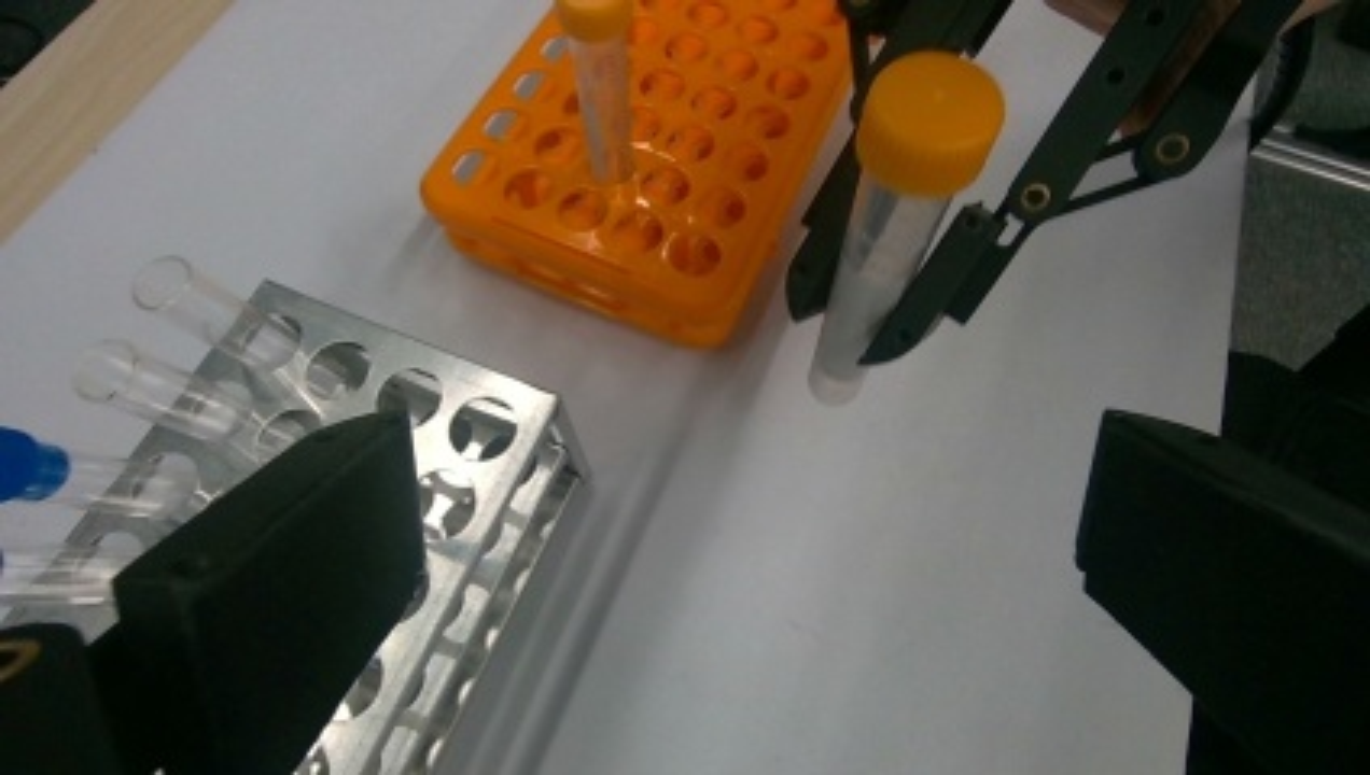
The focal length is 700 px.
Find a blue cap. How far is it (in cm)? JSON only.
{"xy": [37, 463], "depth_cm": 14.6}
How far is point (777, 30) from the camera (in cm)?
29.1
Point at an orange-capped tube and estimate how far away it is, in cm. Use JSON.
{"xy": [928, 124], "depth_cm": 10.3}
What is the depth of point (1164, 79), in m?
0.127
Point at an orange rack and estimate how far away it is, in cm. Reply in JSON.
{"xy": [647, 250], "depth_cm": 25.3}
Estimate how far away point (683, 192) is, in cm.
26.2
